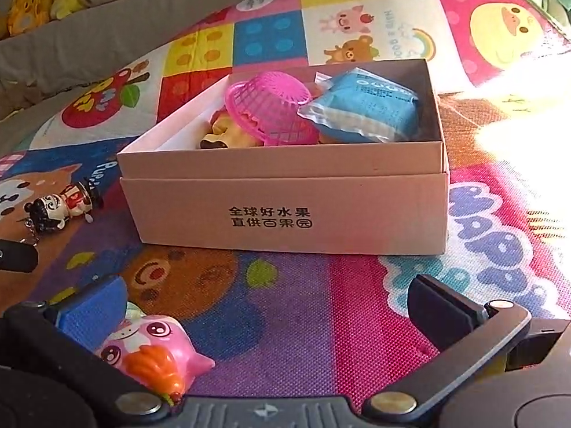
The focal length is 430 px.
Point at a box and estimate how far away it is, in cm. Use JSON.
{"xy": [374, 198], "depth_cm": 22.3}
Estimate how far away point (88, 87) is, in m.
1.403
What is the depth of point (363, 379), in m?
0.166
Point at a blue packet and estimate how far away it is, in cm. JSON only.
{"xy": [362, 106], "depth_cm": 27.6}
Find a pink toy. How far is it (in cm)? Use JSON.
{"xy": [262, 104], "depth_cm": 33.3}
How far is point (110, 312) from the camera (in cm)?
11.4
